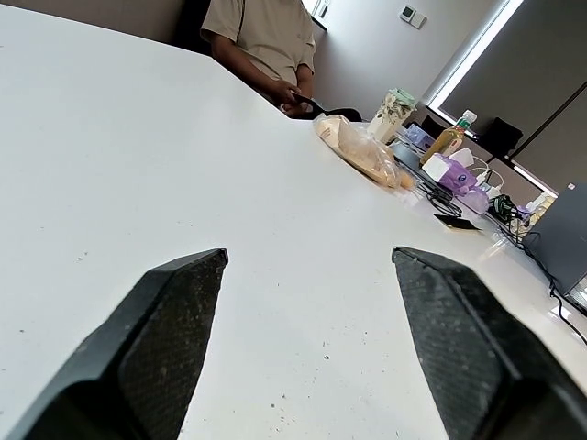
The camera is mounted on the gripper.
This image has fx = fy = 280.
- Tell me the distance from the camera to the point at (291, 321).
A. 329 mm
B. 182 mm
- B
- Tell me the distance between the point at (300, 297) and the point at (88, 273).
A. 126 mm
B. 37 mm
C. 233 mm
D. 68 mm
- A
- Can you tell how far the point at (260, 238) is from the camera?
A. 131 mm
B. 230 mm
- B
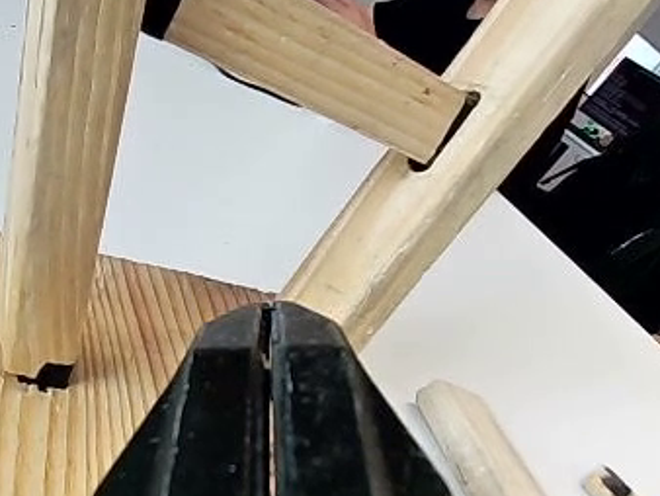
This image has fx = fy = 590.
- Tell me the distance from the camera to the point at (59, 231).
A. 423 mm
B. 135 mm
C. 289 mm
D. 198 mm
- B
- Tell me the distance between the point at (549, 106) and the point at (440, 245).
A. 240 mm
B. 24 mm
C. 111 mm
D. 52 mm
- D
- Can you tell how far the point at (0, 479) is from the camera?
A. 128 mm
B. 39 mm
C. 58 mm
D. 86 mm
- A
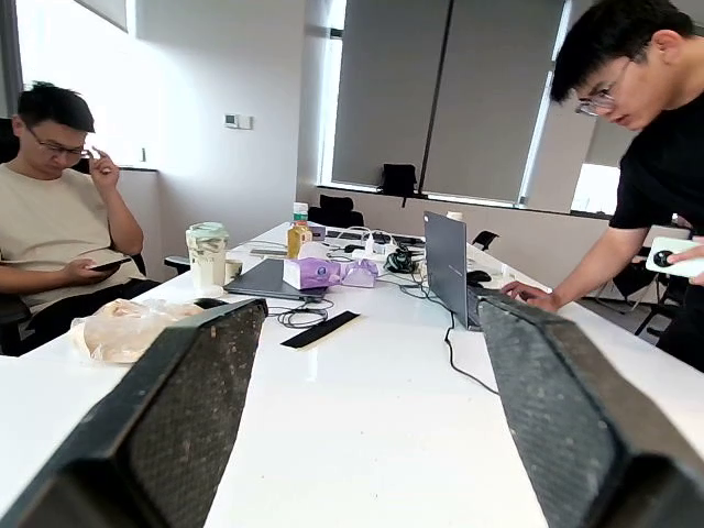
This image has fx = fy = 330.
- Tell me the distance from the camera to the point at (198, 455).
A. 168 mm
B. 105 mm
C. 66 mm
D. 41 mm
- C
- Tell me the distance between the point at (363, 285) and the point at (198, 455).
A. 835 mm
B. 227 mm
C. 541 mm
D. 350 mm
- A
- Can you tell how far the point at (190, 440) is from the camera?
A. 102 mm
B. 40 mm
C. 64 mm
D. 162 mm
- C
